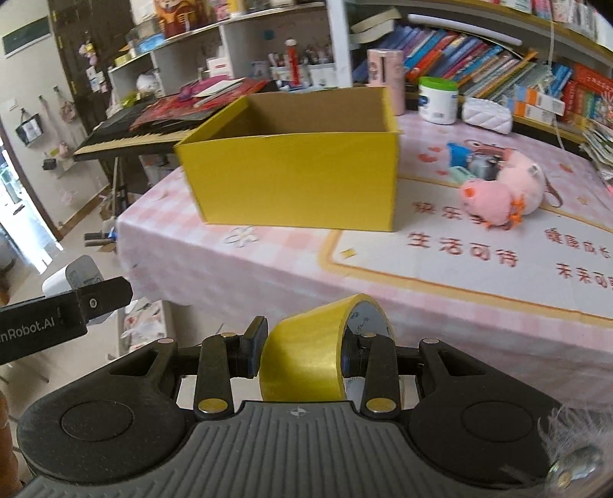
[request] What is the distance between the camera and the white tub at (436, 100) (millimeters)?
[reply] 506
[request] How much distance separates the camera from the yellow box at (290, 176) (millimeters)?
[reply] 290
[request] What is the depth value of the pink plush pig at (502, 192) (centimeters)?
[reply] 26.8
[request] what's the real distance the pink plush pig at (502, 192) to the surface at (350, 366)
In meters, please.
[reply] 0.302
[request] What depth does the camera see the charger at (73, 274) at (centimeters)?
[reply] 13.9
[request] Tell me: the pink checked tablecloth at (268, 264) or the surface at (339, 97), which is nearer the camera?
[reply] pink checked tablecloth at (268, 264)
